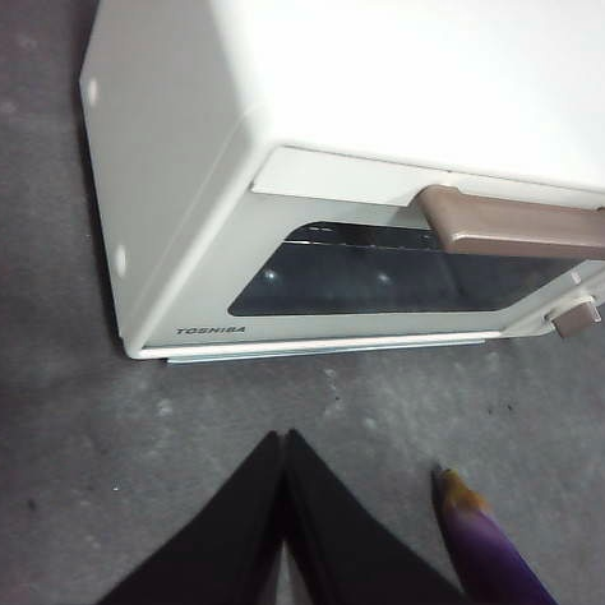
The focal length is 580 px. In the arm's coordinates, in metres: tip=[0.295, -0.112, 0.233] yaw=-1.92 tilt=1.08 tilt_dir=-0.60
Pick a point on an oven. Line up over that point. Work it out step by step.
Oven: at (402, 142)
Spot straight below the gripper: below the image
Error right in the image ≈ 0.043 m
Error up in the image ≈ 0.121 m
Image right, in the arm's axes = (cos(yaw), sin(yaw)) = (cos(-1.92), sin(-1.92)) = (-0.342, -0.940)
Image up, in the arm's axes = (-sin(yaw), cos(yaw)) = (0.940, -0.342)
Move = error right · image right + error up · image up = 0.043 · (-0.342, -0.940) + 0.121 · (0.940, -0.342) = (0.099, -0.082) m
Target = tip + move = (0.295, -0.112) + (0.099, -0.082) = (0.394, -0.194) m
Distance to move = √(0.099² + (-0.082)²) = 0.129 m
Already lined up (within 0.02 m)? 0.129 ≥ 0.02, so no
